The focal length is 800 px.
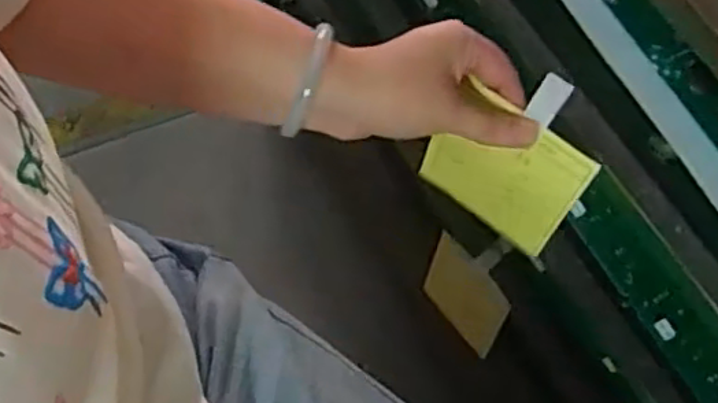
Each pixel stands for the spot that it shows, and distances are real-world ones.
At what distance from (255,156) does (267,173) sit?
29 millimetres

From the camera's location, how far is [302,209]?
1106 millimetres

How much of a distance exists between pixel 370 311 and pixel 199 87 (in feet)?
2.244

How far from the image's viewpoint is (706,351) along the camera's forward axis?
0.554 meters

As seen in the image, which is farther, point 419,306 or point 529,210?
point 419,306

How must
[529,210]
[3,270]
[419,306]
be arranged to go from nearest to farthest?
[3,270] < [529,210] < [419,306]

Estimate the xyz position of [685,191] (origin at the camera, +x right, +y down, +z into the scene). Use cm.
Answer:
(18.8, -0.7, 47.3)

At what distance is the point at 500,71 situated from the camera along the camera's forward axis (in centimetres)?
46.5

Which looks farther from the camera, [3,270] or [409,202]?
[409,202]

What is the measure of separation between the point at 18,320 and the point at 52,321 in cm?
1.7

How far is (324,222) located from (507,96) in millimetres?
653

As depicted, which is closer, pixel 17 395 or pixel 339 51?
pixel 17 395

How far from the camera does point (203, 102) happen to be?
0.432m

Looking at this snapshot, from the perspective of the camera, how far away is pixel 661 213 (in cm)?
47.2

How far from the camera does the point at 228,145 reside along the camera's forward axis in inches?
43.79

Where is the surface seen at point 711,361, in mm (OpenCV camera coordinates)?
(234, 105, 553)

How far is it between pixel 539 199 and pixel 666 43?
11.5cm

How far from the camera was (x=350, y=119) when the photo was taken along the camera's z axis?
43.2 centimetres

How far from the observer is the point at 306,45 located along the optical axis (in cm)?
42.4

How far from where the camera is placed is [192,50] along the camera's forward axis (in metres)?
0.397

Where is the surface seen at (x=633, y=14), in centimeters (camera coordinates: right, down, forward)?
(15.1, -10.3, 44.1)

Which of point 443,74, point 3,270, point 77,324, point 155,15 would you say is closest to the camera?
point 3,270

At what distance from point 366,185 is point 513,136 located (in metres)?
0.638
